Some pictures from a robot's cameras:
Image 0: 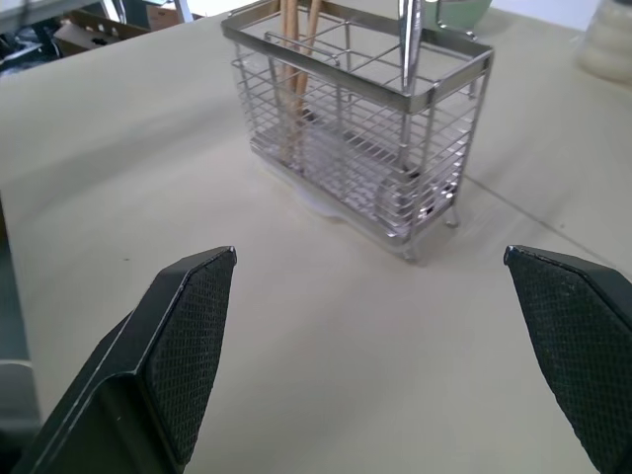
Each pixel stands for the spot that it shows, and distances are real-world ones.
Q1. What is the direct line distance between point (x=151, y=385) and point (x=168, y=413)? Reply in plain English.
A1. Around 7 mm.

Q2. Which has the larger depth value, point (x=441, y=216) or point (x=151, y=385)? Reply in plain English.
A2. Point (x=441, y=216).

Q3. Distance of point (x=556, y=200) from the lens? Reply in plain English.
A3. Estimated at 349 mm.

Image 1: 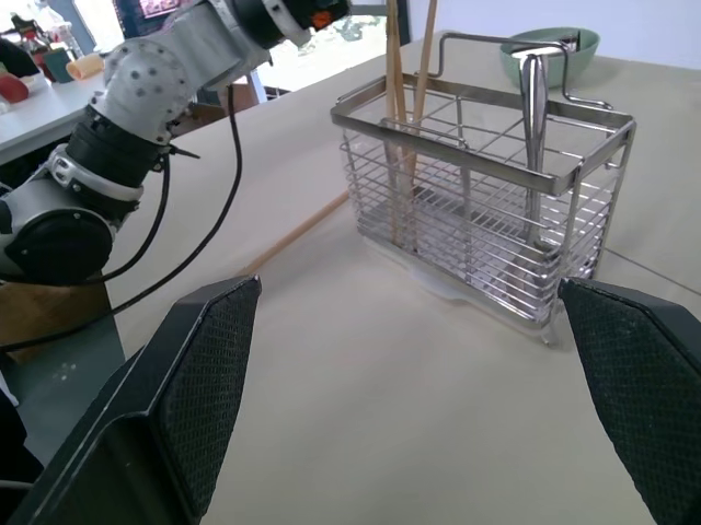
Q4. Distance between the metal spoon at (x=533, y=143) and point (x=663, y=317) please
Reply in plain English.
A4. Roughly 233 mm in a straight line.

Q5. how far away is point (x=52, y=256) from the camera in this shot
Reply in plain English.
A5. Looks like 300 mm.

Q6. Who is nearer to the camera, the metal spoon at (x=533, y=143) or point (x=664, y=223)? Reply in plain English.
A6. The metal spoon at (x=533, y=143), by the look of it.

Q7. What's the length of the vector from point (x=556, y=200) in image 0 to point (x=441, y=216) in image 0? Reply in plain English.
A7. Looks like 108 mm.

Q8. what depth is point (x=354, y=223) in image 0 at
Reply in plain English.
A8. Estimated at 338 mm.

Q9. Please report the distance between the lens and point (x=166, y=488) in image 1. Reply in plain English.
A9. 62 mm.

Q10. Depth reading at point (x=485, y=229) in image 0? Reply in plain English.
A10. I'd estimate 331 mm.

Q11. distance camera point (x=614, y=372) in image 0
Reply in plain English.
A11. Maybe 64 mm.

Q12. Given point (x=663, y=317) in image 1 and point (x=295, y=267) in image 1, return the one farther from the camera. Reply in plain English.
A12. The more distant is point (x=295, y=267) in image 1.

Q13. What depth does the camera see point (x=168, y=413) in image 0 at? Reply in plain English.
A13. 63 mm from the camera.

